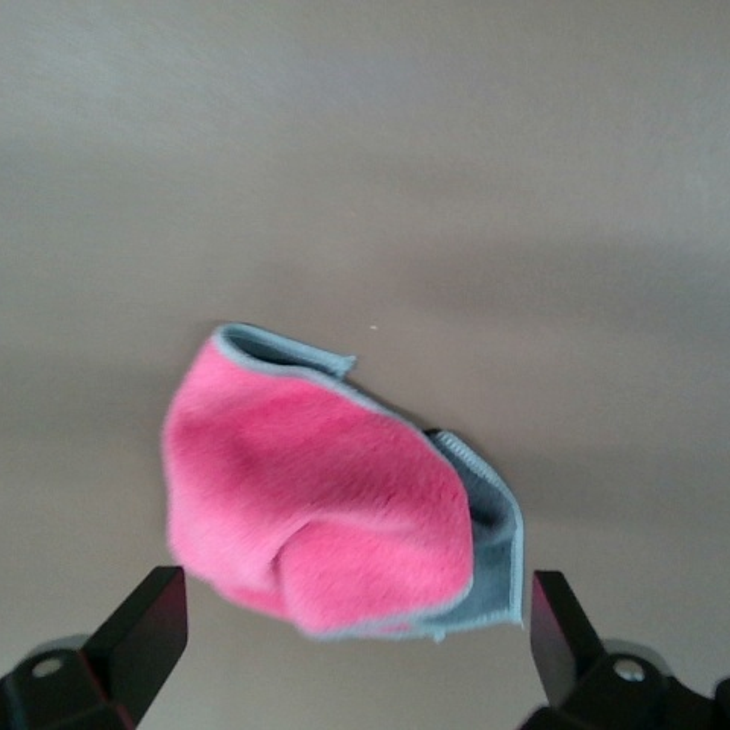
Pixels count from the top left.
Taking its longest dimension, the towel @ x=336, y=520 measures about 18 cm.
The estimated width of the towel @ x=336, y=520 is 10 cm.
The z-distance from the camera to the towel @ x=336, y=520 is 22 cm.
